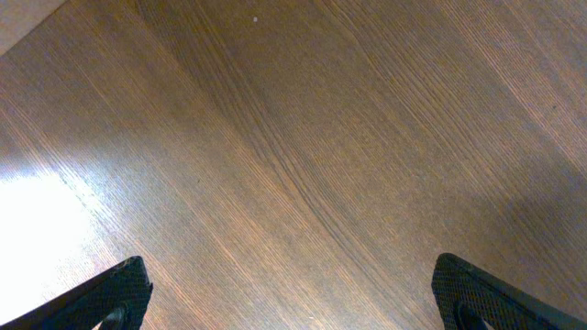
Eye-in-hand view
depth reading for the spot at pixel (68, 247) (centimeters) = 35
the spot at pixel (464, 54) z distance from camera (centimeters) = 34
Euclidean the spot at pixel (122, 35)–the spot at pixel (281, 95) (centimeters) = 20
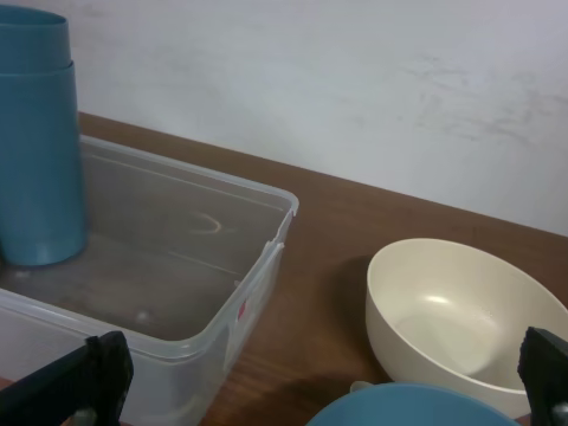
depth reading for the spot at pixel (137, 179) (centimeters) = 36
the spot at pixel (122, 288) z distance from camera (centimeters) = 35
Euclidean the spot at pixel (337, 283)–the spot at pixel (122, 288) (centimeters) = 20
